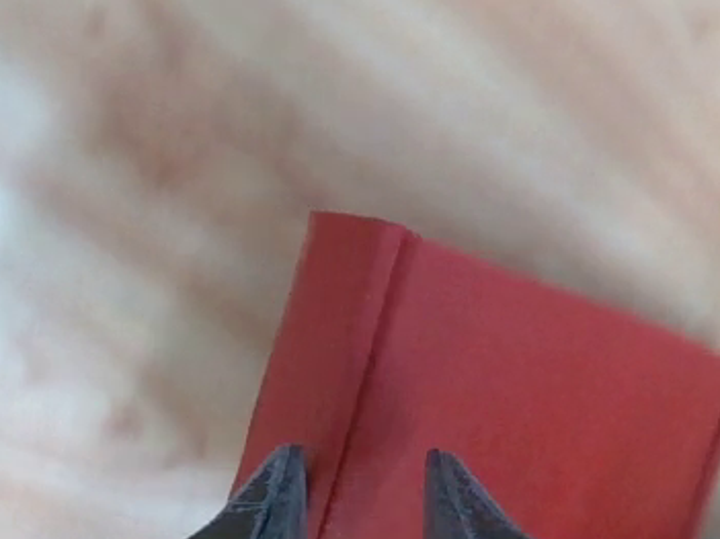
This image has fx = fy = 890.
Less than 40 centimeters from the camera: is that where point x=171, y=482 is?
Yes.
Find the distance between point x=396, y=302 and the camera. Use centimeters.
15.1 centimeters.
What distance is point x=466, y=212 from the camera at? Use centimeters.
22.0 centimeters.
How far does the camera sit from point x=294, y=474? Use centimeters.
12.7 centimeters.
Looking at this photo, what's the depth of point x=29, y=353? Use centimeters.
19.3 centimeters.
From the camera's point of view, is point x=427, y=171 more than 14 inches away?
No.
